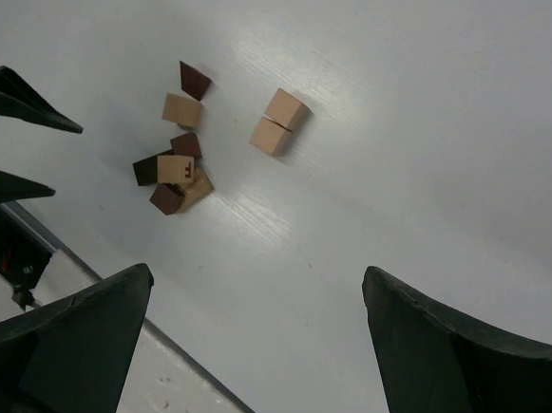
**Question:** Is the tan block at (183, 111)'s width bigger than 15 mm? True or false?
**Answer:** True.

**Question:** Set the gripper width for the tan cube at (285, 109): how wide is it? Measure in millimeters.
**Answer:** Approx. 38 mm.

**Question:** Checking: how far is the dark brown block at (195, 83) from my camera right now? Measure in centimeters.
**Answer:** Approx. 41.8 cm.

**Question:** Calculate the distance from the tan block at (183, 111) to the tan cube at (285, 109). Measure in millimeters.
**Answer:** Approx. 118 mm.

